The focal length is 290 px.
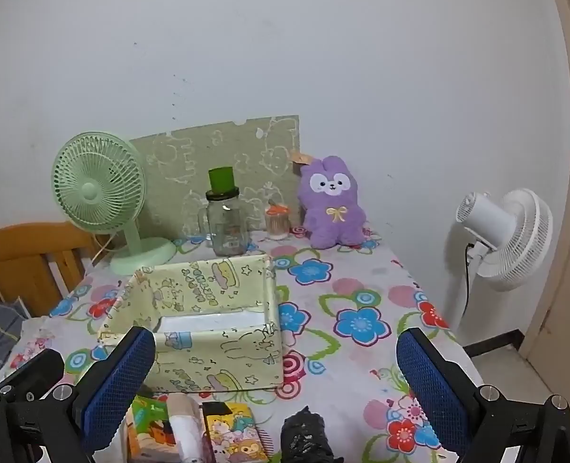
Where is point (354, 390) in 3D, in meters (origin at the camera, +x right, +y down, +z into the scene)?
(0.078, 0.173, 0.281)

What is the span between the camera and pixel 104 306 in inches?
18.14

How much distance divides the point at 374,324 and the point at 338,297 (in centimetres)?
8.5

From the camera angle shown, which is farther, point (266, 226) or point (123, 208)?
point (266, 226)

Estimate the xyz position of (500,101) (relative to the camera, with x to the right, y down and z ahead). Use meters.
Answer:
(0.660, -0.408, 0.647)

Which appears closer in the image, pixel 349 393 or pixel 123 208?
pixel 349 393

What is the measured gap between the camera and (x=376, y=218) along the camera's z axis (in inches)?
30.02

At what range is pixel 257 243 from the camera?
2.195ft

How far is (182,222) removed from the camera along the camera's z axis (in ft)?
2.415

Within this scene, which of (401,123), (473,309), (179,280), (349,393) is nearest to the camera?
(349,393)

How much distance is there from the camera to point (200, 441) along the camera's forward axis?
0.204 metres

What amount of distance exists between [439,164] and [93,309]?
89.7cm

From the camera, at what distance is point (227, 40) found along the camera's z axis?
1.888 ft

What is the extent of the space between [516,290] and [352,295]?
39.20 inches

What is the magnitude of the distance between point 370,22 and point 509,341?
146.0 cm

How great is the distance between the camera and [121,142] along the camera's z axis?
0.460m

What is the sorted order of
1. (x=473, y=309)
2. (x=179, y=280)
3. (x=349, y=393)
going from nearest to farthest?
(x=349, y=393), (x=179, y=280), (x=473, y=309)

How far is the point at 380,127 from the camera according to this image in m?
0.676

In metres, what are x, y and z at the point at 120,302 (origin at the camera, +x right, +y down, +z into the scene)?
(-0.201, 0.084, 0.308)

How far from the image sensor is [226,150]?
0.679 m

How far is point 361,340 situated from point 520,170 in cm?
86.4

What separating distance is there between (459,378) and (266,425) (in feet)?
0.809

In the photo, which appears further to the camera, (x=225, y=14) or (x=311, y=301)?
(x=225, y=14)
